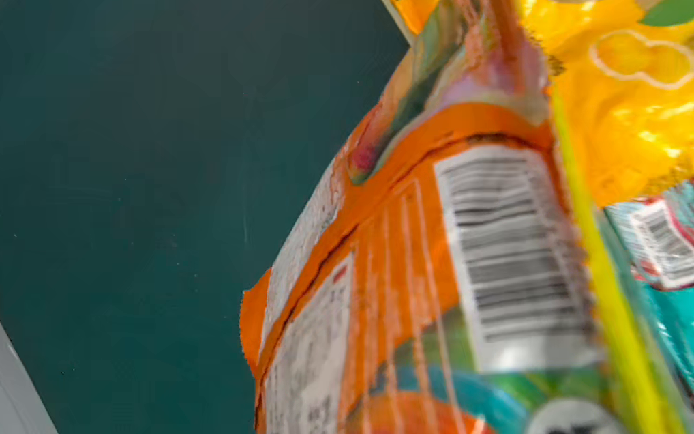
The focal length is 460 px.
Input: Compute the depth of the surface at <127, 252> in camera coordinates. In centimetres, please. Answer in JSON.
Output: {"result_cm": 36.7}
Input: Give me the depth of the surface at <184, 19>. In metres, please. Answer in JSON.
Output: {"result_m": 0.347}
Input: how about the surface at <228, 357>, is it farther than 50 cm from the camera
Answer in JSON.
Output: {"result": false}
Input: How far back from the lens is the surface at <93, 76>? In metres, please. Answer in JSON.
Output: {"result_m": 0.365}
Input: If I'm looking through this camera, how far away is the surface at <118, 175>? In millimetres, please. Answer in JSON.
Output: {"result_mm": 365}
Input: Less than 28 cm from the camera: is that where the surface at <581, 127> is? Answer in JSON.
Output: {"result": true}
